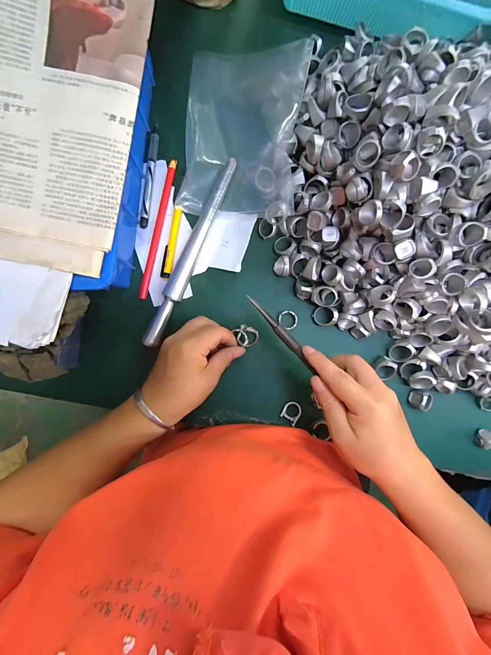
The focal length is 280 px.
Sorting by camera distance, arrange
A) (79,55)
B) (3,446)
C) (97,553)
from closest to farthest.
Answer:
1. (97,553)
2. (79,55)
3. (3,446)

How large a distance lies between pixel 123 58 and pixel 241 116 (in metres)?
0.148

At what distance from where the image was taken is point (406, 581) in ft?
0.628

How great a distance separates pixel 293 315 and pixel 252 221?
12.2 cm

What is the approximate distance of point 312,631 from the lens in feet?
0.503

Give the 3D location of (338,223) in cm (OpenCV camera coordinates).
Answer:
(10.7, -11.9, 32.2)

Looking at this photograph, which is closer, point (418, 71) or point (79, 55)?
point (79, 55)

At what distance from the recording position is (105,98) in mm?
231

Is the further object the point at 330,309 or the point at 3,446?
the point at 3,446

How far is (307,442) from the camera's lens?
1.023ft

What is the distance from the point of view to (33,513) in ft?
0.762

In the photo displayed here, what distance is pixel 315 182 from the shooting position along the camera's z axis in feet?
1.083

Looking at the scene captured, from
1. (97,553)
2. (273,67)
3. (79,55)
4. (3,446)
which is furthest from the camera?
(3,446)

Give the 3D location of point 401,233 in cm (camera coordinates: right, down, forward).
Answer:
(15.8, -9.6, 28.4)

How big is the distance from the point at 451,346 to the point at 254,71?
1.340ft

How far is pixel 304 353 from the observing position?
0.903 ft

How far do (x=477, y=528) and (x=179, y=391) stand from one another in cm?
30.3

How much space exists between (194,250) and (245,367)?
15.3 centimetres

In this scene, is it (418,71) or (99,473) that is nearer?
(99,473)

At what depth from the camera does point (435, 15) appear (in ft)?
1.040

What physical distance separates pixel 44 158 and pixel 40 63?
75mm

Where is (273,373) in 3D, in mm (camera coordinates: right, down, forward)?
(35, 57, 347)

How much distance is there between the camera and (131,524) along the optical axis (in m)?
0.173
